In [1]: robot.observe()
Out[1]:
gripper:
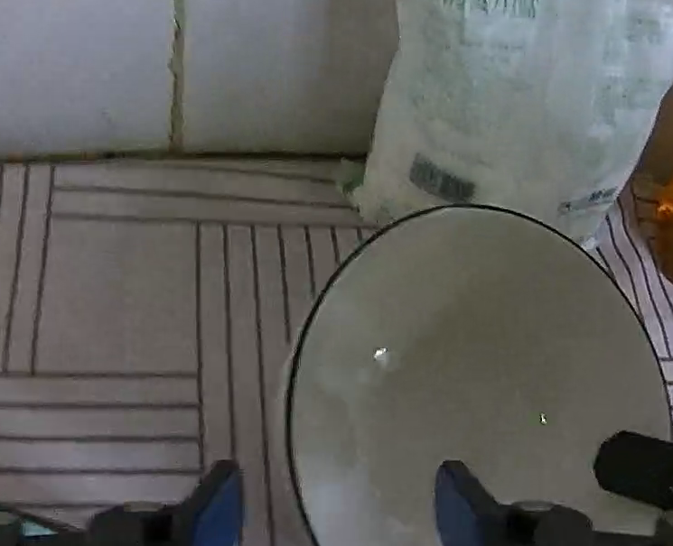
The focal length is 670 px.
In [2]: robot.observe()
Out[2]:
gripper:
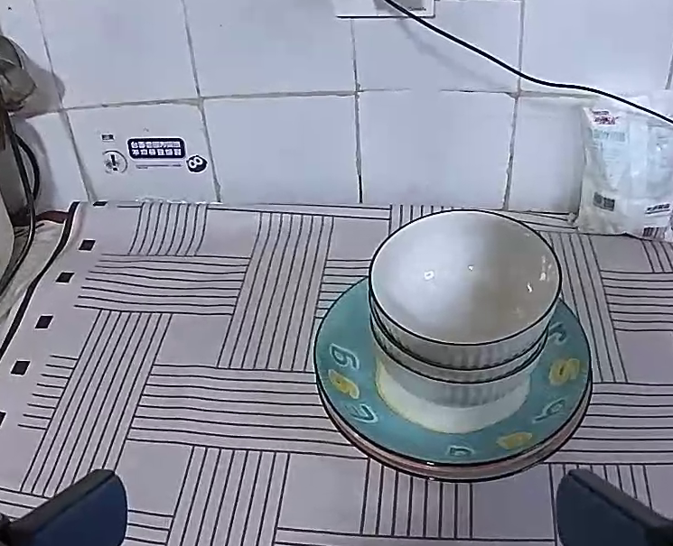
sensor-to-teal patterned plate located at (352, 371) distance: 48.7 centimetres.
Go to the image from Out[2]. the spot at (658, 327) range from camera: 54.6 centimetres.
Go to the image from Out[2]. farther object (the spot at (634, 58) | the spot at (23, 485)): The spot at (634, 58).
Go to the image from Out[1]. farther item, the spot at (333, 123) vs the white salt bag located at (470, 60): The spot at (333, 123).
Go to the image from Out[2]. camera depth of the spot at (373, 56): 60.7 centimetres.
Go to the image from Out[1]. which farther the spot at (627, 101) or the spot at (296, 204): The spot at (296, 204).
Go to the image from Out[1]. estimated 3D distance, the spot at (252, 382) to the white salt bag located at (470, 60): 12.1 centimetres.
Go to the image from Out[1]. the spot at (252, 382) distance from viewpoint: 21.9 centimetres.
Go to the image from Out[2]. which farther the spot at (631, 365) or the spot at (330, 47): The spot at (330, 47).
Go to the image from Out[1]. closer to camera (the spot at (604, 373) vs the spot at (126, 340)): The spot at (604, 373).
